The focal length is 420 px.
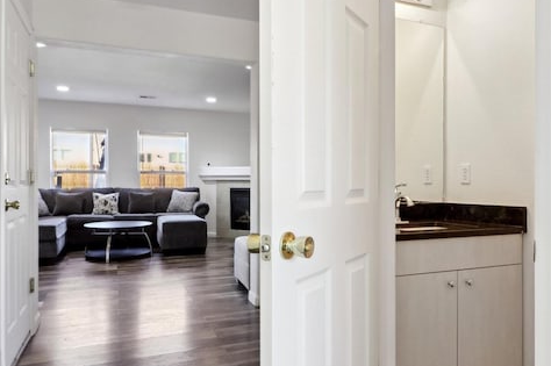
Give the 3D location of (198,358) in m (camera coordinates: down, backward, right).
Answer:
(1.07, -2.60, -0.46)

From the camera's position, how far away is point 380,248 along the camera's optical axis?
58.8 inches

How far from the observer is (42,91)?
22.3 ft

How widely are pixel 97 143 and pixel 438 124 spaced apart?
22.8ft

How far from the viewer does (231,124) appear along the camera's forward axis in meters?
8.65

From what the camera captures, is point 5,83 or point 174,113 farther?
point 174,113

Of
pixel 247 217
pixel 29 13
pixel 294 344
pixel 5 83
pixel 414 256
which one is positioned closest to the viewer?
pixel 294 344

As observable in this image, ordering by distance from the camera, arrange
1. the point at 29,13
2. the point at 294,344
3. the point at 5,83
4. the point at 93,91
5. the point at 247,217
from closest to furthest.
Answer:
the point at 294,344 < the point at 5,83 < the point at 29,13 < the point at 93,91 < the point at 247,217

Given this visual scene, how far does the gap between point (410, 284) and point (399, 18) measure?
1495 millimetres

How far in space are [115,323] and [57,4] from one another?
7.66 ft

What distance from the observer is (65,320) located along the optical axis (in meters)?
3.34

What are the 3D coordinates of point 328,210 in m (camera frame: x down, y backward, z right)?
(0.07, -1.09, 0.14)

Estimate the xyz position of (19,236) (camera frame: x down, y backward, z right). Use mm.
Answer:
(322, -2661, -1531)

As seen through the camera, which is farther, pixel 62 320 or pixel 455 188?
pixel 62 320

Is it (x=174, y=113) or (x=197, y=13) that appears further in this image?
(x=174, y=113)

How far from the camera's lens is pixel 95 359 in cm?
261

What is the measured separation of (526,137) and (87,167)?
7.50 m

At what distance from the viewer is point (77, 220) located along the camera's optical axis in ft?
21.5

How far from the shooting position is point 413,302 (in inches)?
70.9

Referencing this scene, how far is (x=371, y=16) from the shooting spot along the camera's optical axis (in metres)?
1.36

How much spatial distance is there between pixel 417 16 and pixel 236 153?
21.4 ft

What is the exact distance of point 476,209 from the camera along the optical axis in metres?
2.26

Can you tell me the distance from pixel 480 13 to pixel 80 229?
20.0 ft
